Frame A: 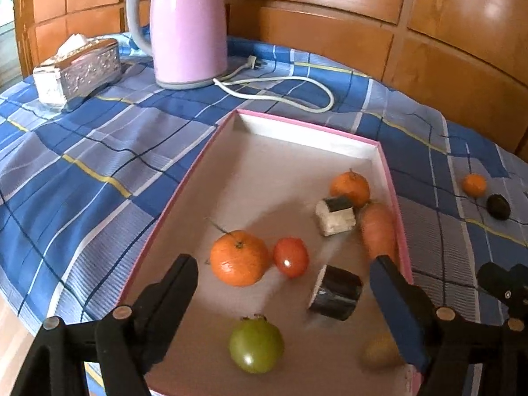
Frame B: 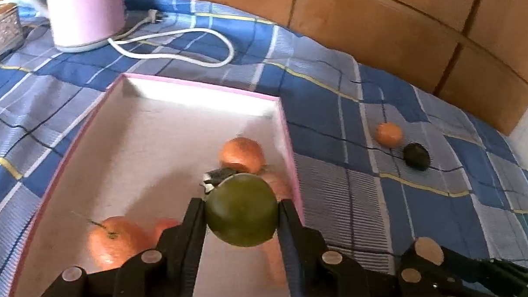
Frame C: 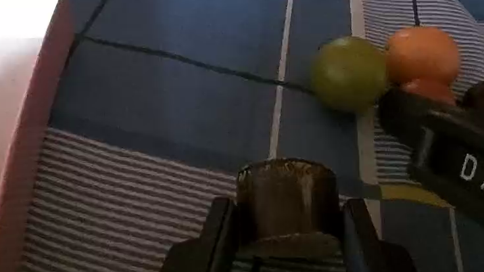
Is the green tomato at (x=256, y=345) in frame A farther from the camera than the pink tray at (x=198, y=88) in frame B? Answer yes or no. no
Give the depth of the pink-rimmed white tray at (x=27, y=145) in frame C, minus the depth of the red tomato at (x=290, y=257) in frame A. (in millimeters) -73 mm
